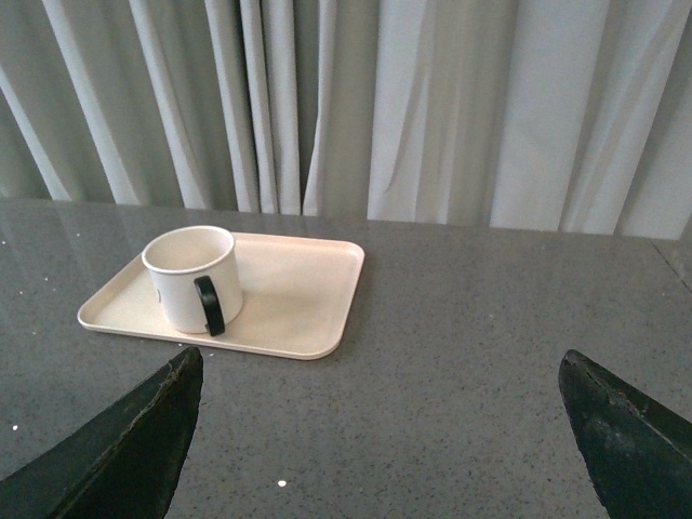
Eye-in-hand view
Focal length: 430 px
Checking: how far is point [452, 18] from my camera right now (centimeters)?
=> Maybe 49.4cm.
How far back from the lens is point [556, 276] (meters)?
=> The depth is 0.558m.
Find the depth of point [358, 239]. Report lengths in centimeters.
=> Roughly 65.6cm.
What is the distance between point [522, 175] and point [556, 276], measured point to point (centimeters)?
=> About 14.7cm.
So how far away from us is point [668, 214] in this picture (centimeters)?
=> I'd say 59.6cm.
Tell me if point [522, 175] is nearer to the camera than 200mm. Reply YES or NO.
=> NO
